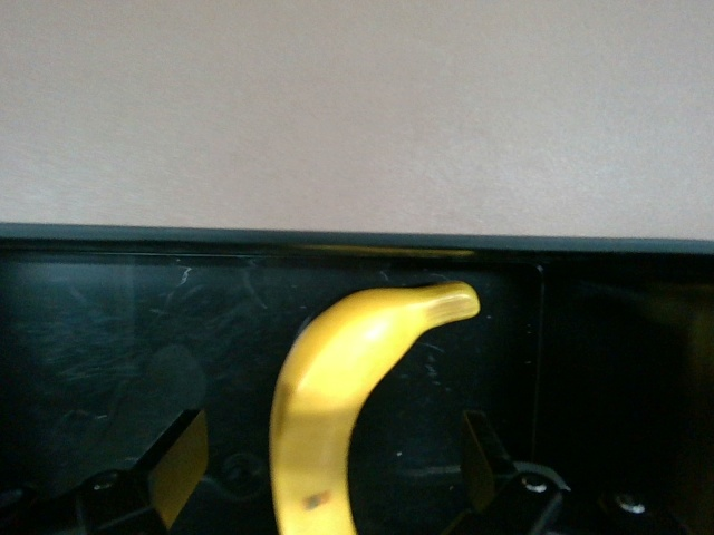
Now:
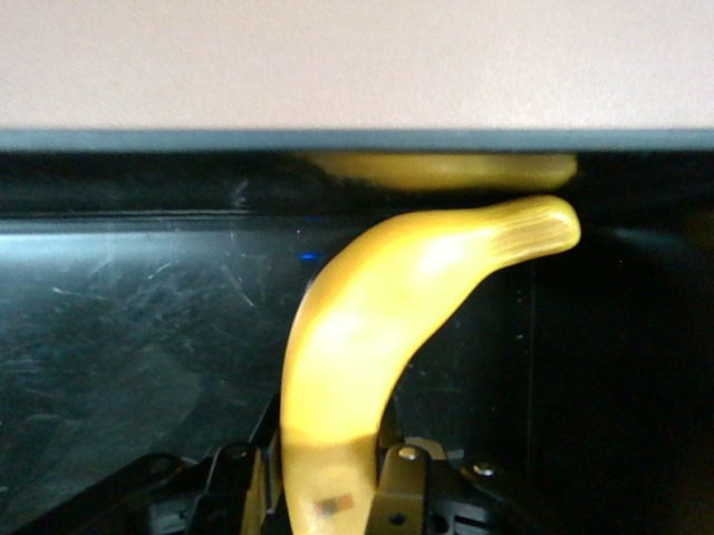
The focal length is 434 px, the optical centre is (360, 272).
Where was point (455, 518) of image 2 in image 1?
on the gripper
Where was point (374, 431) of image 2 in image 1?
moved
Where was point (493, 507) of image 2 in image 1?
on the gripper
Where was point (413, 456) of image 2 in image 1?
on the gripper
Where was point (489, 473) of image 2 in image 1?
on the gripper
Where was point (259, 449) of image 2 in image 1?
on the gripper
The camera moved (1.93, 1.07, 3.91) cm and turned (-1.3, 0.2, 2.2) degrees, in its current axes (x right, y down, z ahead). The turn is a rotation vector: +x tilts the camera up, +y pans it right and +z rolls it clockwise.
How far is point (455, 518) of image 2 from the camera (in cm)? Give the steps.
Same point in image 1: it moves with the camera, so can't triangulate
Depth: about 10.6 cm
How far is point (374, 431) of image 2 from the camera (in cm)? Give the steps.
Same point in image 1: it moved, so can't triangulate
Depth: about 13.1 cm
